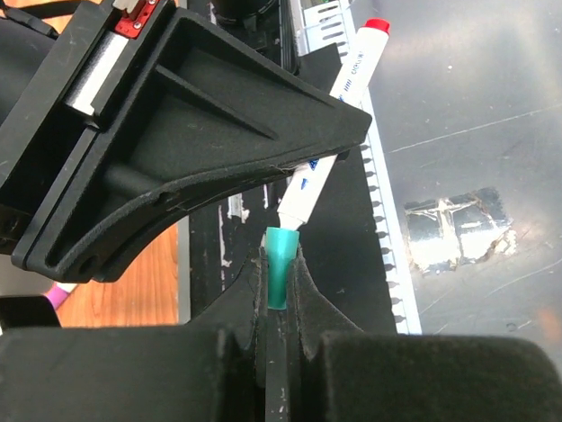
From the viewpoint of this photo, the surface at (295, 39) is 33.1 cm away.
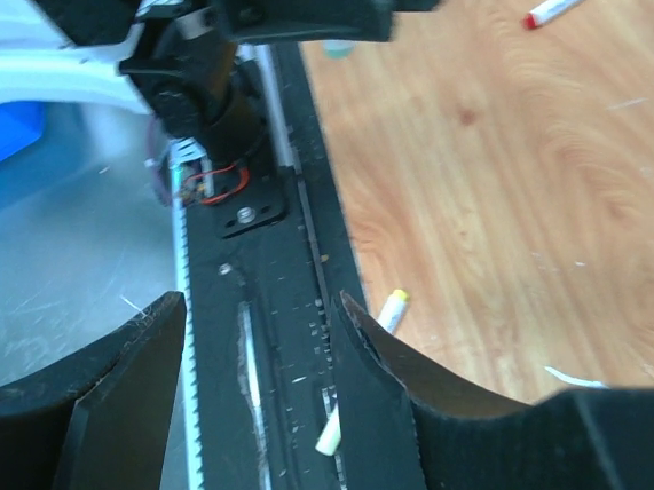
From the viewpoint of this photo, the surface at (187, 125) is 38.2 cm away.
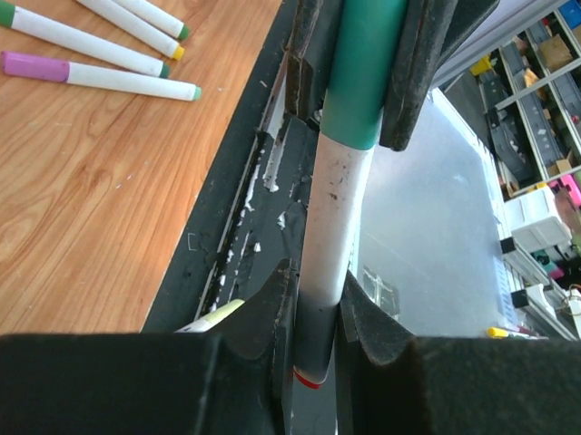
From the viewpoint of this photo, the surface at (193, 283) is 26.0 cm away.
